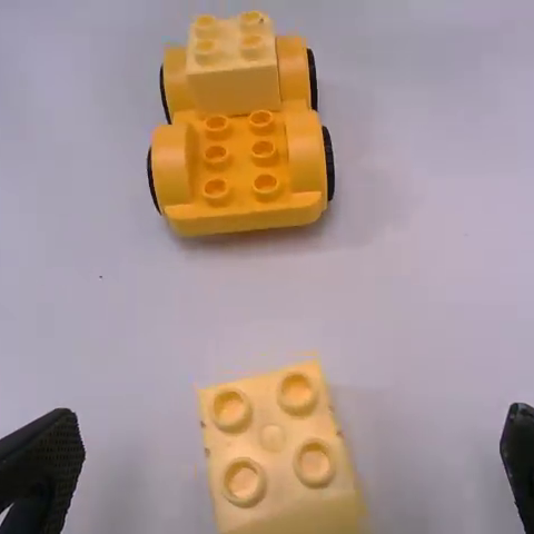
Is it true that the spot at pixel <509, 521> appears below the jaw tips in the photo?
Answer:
Yes.
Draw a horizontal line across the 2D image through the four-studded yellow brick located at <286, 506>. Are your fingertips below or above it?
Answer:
In the 2D image, the fingertips are above the four-studded yellow brick located at <286, 506>.
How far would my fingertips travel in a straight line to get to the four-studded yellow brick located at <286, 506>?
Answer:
It measures 15 millimetres.
